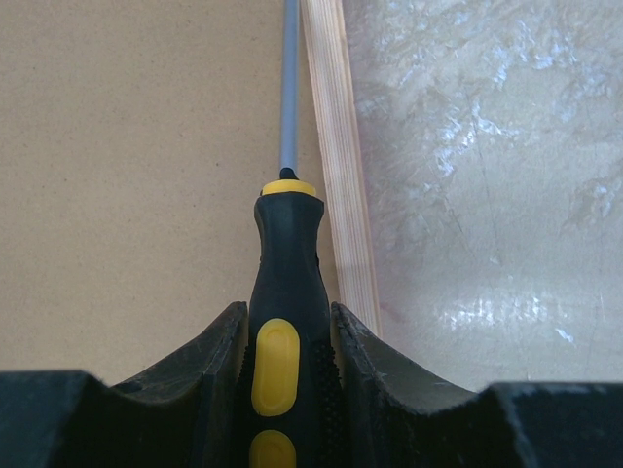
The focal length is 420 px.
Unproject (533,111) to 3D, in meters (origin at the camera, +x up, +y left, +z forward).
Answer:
(0.048, -0.087, 0.169)

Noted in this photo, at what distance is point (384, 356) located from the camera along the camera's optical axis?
0.308ft

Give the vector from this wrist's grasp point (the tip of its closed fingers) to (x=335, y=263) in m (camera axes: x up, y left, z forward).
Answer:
(0.015, -0.018, 0.043)

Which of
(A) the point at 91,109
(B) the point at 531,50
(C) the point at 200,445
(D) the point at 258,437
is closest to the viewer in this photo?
(C) the point at 200,445

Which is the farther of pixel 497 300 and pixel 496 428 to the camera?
pixel 497 300

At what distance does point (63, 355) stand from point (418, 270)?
0.184 metres

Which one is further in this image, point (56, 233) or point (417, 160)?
point (56, 233)

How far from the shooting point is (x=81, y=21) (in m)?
0.190

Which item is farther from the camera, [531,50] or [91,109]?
[91,109]

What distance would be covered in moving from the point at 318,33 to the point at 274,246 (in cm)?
9.9

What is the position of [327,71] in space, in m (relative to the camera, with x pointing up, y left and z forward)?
(0.068, -0.007, 0.178)

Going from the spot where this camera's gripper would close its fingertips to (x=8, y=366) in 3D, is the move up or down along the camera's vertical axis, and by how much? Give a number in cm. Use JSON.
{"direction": "down", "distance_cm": 4.3}

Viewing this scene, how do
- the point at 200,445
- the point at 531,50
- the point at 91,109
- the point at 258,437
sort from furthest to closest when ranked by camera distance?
the point at 91,109, the point at 531,50, the point at 258,437, the point at 200,445

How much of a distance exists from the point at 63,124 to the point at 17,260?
0.244 ft

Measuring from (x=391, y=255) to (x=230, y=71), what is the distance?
0.352 ft

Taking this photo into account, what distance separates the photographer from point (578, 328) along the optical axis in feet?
0.591

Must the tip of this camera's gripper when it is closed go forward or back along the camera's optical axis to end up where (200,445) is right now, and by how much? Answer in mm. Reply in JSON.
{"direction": "back", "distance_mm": 87}

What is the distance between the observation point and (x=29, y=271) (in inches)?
8.17

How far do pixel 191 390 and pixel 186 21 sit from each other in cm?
17.2

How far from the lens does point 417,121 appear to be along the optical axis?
0.176 meters

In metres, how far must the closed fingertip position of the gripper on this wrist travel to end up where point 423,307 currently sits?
0.070

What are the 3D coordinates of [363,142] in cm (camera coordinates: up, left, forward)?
(3.9, -2.2, 18.1)

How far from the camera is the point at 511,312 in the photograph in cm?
18.3

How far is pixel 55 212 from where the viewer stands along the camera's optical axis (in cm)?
20.0

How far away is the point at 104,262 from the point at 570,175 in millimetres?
209

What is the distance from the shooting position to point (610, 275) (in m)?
0.175

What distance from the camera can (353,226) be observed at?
18.7cm
